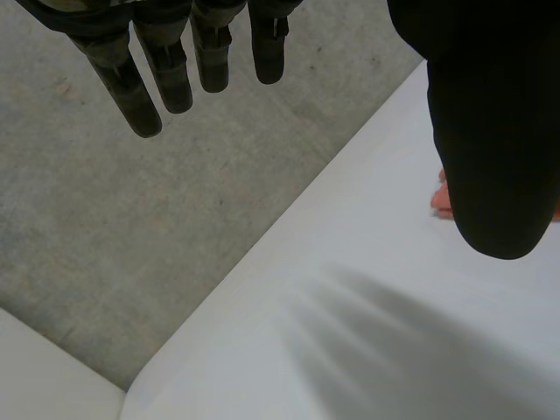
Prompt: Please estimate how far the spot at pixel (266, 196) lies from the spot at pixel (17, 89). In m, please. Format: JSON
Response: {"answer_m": 0.433}

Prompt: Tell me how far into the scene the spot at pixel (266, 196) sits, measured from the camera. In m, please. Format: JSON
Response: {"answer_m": 0.653}

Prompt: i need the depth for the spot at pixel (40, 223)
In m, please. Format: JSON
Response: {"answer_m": 0.553}

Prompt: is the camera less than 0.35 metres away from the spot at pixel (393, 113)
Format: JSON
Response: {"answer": false}

